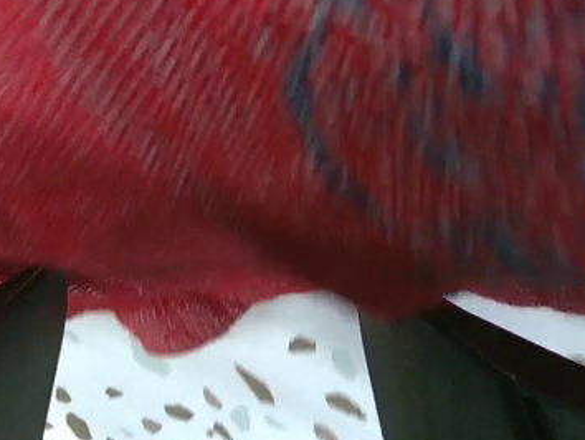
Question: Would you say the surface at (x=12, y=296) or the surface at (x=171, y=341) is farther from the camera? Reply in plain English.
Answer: The surface at (x=171, y=341) is the more distant one.

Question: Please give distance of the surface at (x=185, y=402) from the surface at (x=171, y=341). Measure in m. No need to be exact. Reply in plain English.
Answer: Close to 0.07 meters.

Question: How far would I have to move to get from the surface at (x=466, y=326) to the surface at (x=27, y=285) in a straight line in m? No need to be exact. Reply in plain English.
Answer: Around 0.08 meters.

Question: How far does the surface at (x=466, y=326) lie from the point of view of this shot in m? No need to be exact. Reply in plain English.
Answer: It's 0.10 meters away.

